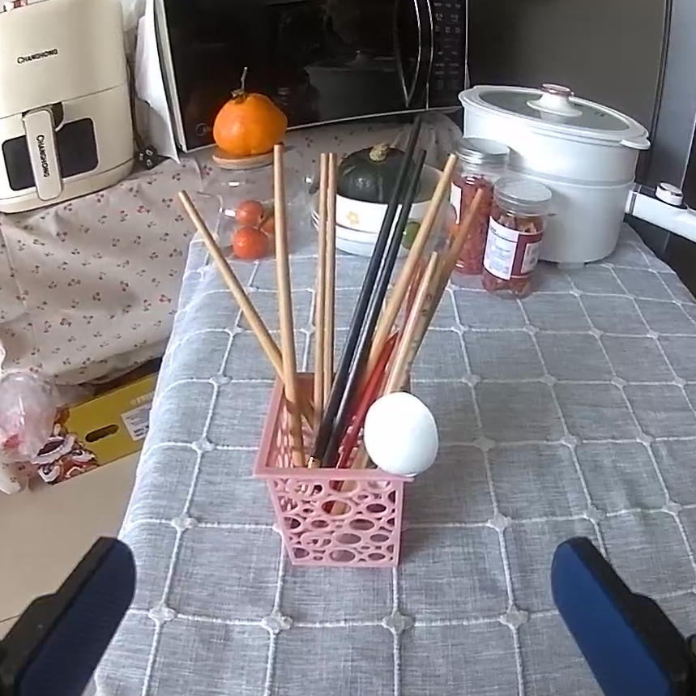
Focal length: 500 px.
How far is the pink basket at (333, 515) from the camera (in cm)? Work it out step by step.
Physical size ≈ 7.3 cm
Opposite edges: (255, 468), (404, 490)
Size in the image = √((404 − 255)² + (490 − 468)²) = 151 px
Depth = focal length × physical size ÷ size in the image = 500 × 7.3 ÷ 151 = 24.2 cm
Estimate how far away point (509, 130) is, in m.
0.447
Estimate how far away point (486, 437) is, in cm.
37.1
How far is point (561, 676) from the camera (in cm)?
23.7
